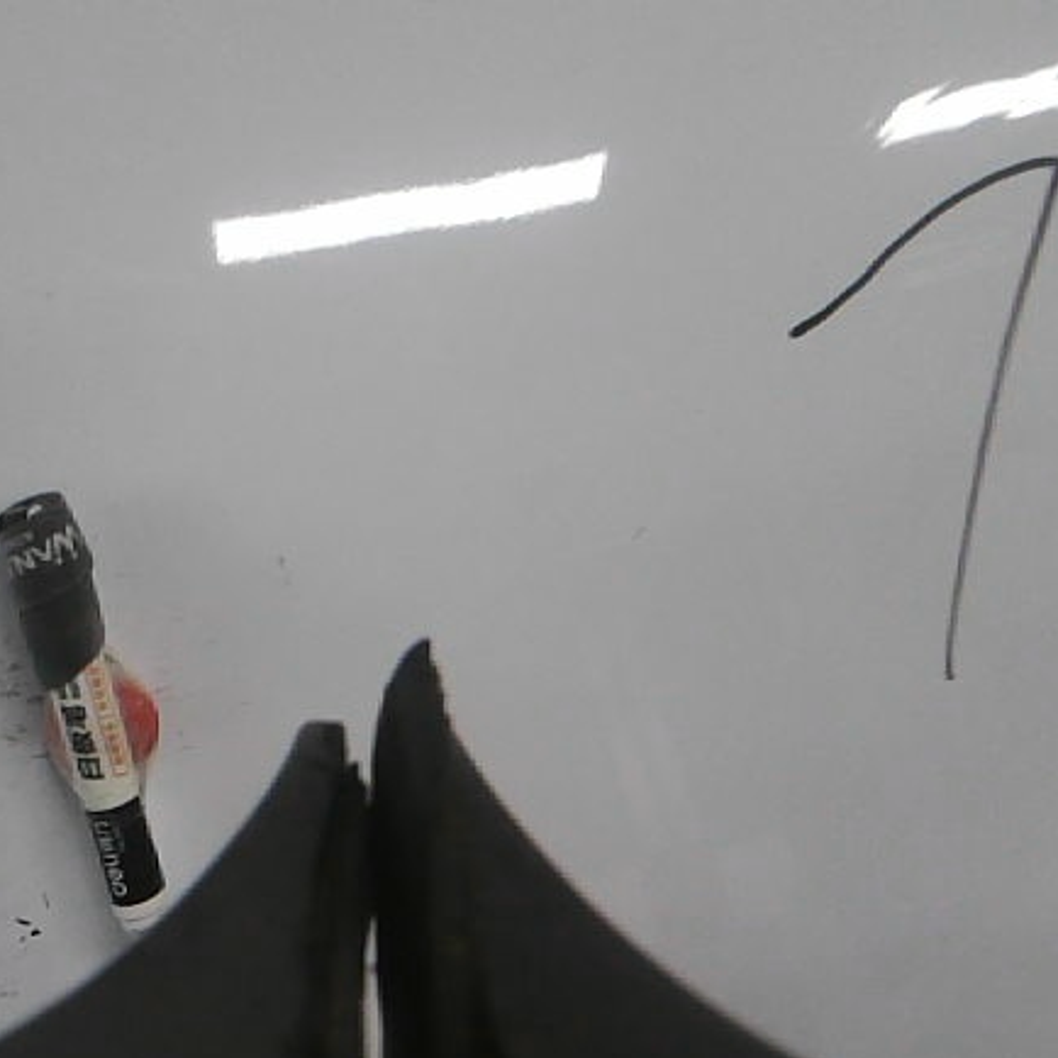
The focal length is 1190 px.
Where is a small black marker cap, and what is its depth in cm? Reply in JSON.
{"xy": [40, 537], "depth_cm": 29.3}
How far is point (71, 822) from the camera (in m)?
0.339
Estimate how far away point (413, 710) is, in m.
0.112
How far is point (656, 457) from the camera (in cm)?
35.0
